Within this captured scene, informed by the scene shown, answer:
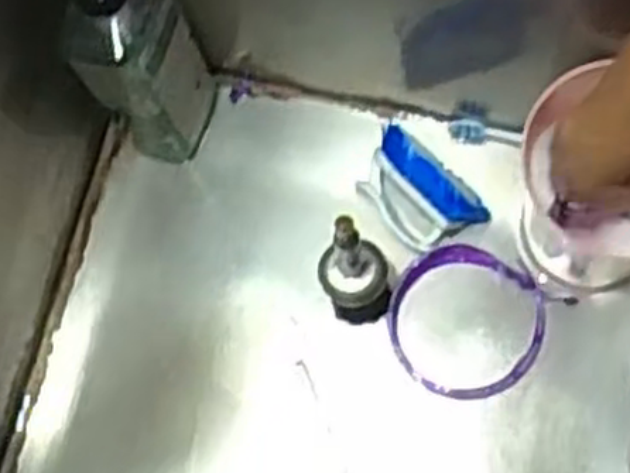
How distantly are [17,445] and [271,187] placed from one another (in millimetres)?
311

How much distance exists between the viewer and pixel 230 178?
985mm

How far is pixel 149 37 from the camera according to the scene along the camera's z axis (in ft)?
2.624

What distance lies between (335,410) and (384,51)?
0.359m

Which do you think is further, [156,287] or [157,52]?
[156,287]

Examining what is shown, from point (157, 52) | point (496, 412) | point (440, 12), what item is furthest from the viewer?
point (440, 12)

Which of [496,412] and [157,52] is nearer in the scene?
[157,52]

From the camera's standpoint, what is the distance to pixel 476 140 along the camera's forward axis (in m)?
0.957

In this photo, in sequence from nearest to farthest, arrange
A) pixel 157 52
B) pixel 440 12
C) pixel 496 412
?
1. pixel 157 52
2. pixel 496 412
3. pixel 440 12

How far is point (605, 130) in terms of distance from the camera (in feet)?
1.980

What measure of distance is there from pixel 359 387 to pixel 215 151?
25.8 cm

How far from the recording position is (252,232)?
3.187 ft

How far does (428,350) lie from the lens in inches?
35.72

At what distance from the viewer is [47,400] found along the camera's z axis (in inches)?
36.80

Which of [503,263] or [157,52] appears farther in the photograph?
[503,263]

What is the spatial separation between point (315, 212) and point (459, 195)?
14.7 cm

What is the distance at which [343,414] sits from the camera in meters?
0.905

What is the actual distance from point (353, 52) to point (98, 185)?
0.900 feet

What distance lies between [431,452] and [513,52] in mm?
380

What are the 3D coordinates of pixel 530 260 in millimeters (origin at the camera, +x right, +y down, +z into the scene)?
(193, 22, 932)

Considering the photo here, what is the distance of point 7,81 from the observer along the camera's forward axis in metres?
0.929

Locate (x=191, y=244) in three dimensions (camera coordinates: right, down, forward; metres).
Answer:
(-0.111, 0.007, 0.968)

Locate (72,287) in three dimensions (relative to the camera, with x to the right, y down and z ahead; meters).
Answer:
(-0.213, 0.044, 0.955)
